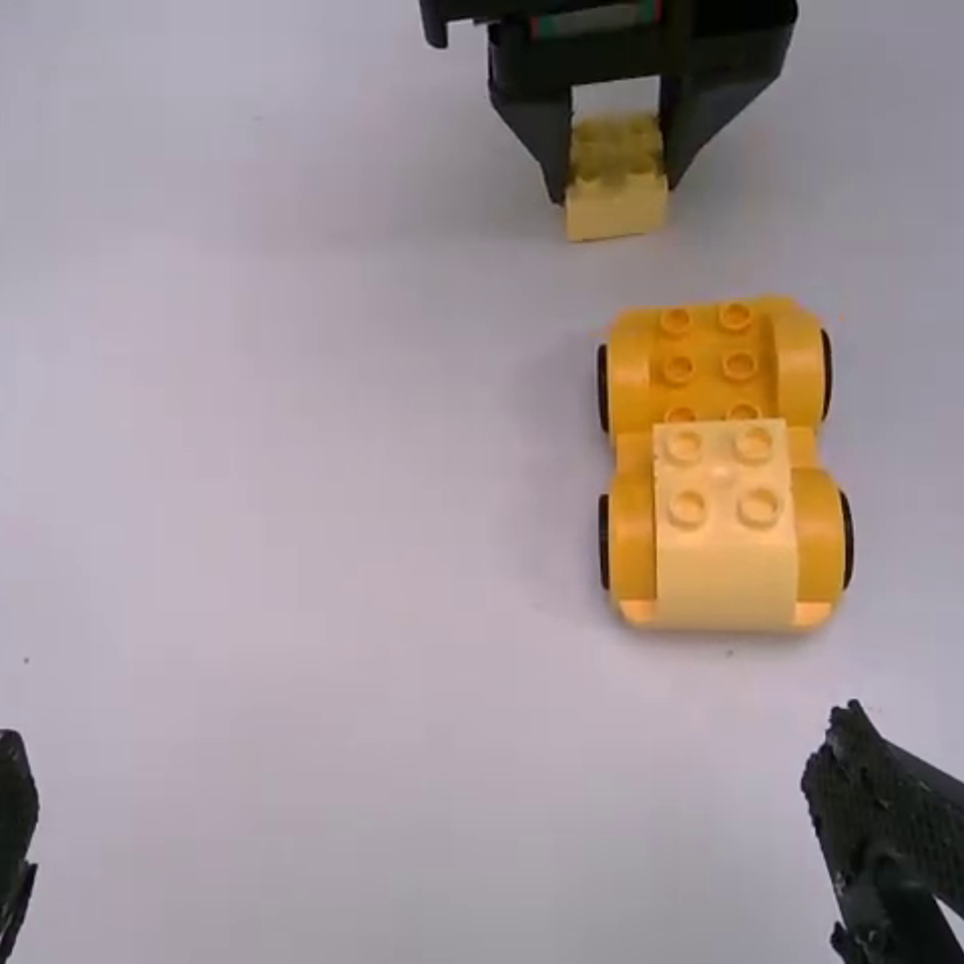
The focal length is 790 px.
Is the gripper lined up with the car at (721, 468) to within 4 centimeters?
No.
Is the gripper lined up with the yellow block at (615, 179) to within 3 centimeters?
No.
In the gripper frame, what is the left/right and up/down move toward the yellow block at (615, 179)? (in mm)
Aligning the claw with the yellow block at (615, 179) in the gripper frame takes 67 millimeters right and 52 millimeters up.
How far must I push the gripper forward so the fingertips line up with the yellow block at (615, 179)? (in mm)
In the pointing direction, the distance still to close between the jaws and the yellow block at (615, 179) is 200 millimeters.
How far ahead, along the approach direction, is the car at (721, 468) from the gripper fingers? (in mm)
Looking down the gripper's axis, the fingertips are behind the car at (721, 468) by 103 millimeters.
